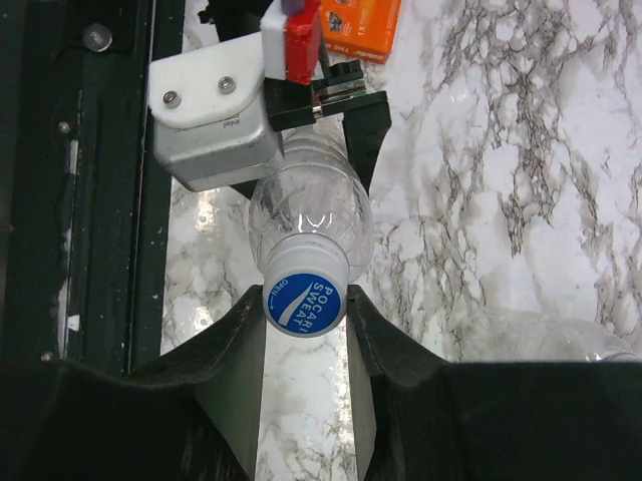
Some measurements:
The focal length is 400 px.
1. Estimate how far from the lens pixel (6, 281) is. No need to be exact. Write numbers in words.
Forty centimetres
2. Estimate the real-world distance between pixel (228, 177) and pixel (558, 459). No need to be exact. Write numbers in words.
Thirteen centimetres
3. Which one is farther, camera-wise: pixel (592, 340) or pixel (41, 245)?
Pixel (41, 245)
